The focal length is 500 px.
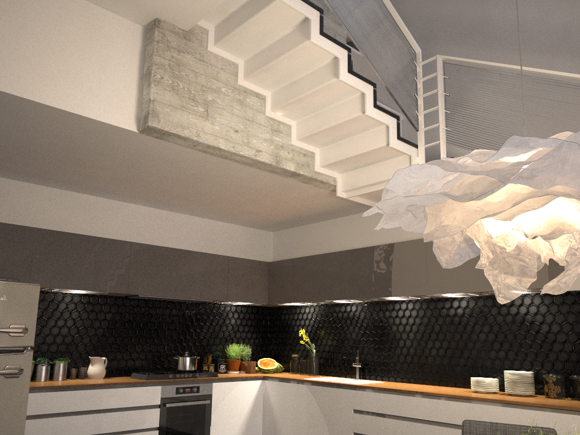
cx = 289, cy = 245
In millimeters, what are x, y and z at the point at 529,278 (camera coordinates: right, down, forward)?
(916, 127, 1915)

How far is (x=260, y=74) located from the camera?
3940 millimetres

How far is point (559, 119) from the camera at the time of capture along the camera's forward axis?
3.32 metres

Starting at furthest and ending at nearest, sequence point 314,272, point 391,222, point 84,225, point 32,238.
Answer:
point 314,272 > point 84,225 > point 32,238 > point 391,222

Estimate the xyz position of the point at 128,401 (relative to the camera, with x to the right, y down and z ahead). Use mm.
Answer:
(-1469, 1430, 4574)

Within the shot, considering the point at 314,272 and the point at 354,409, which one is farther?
the point at 314,272

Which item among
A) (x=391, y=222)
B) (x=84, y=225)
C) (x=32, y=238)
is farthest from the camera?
(x=84, y=225)

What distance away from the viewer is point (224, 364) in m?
5.87

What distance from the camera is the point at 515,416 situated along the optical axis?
3.59 metres

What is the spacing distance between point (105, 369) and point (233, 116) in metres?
2.80

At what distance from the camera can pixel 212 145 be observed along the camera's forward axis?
377cm

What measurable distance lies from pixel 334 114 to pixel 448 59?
1013 mm

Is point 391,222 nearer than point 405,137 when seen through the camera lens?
Yes

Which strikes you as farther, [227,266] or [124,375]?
[227,266]

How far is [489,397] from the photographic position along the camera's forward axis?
3839 mm

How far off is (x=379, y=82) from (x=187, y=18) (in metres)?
2.83

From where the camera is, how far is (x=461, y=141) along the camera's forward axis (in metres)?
3.84

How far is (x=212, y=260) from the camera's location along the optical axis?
224 inches

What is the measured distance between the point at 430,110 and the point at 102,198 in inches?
133

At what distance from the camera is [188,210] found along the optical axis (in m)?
5.76

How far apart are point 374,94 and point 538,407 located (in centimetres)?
255

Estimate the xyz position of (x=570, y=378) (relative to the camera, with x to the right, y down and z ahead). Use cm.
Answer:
(210, 100, 376)

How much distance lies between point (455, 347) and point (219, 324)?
2.77 m
